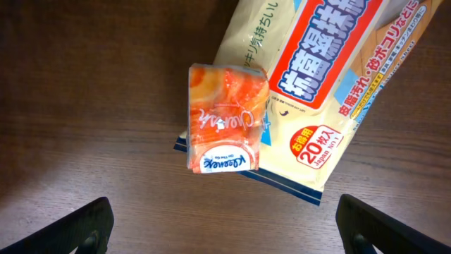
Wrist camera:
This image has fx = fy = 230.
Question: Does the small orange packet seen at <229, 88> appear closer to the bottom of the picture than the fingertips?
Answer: no

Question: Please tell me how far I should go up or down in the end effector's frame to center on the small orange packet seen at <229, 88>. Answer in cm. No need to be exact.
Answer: 3 cm up

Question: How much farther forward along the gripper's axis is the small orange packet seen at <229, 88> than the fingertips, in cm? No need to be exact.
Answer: roughly 7 cm

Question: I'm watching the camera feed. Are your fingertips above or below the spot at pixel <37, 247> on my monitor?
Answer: above

